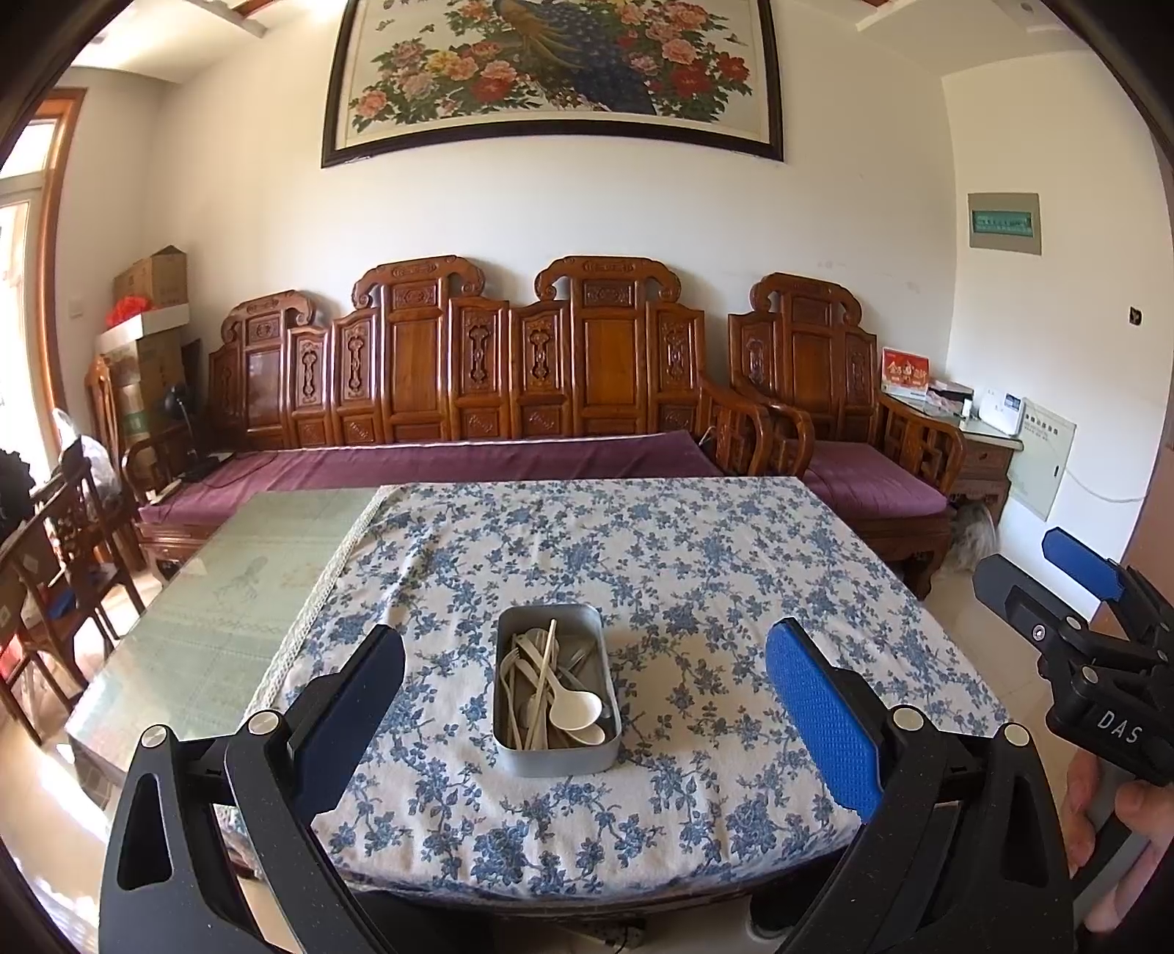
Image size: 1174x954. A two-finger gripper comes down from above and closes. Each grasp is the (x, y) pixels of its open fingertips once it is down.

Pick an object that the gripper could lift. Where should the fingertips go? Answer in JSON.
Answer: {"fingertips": [[560, 744], [572, 789]]}

